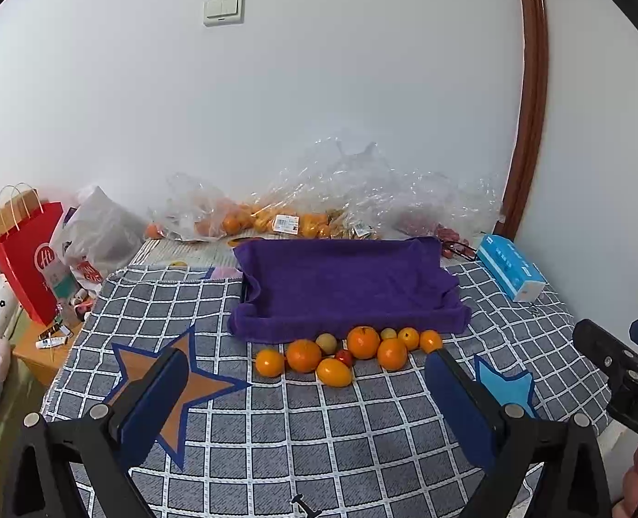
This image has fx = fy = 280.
1. In this image, is point (280, 206) over 30 centimetres away from the camera? (Y/N)
Y.
2. Could you estimate how far point (534, 228) is from the camera in cm? Round it. Write numbers in words.
Sixty-three centimetres.
3. Check which of point (487, 236) and point (374, 386) is farther from the camera.
Point (487, 236).
4. What distance is point (402, 179) from the camera at in cm? Round it. Write numbers in words.
Fifty-three centimetres.
5. how far is it point (260, 148) to point (455, 54)
Answer in cm. Round it. Write numbers in words.
Fifty-four centimetres.
